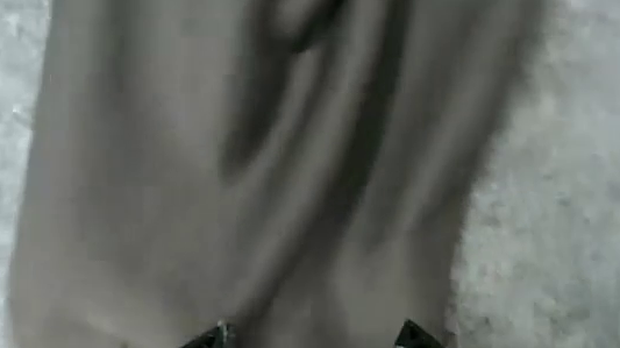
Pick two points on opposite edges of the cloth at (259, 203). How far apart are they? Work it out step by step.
Physical size: about 12.9 cm
Edges: (34, 139), (452, 259)
Size in the image = sqrt((452 - 34)^2 + (259 - 139)^2) = 435 px
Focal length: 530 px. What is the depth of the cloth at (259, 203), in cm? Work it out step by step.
Depth = focal length * physical size / size in the image = 530 * 12.9 / 435 = 15.7 cm
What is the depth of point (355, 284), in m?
0.156
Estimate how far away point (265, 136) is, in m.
0.150
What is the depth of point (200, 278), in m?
0.157
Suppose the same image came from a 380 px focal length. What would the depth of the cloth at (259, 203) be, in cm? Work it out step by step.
Depth = focal length * physical size / size in the image = 380 * 12.9 / 435 = 11.3 cm
